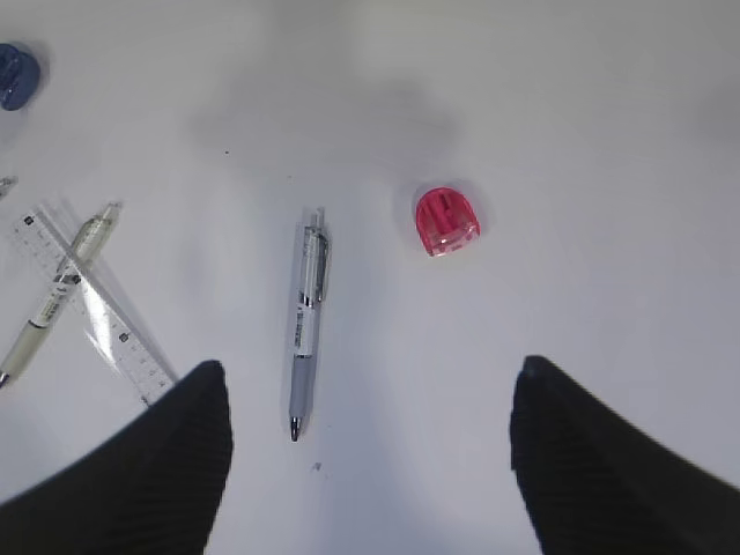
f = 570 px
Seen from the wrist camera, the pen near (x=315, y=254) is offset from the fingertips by 3.0 centimeters left.
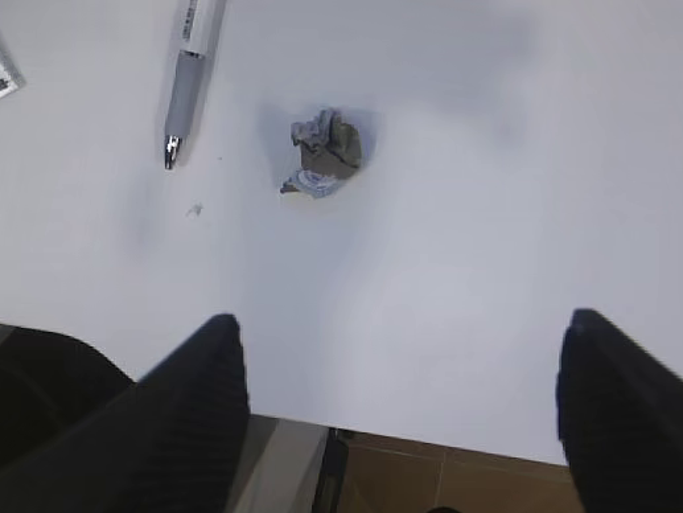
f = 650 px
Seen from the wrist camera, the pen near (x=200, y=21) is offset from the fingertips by 8.8 centimeters left.
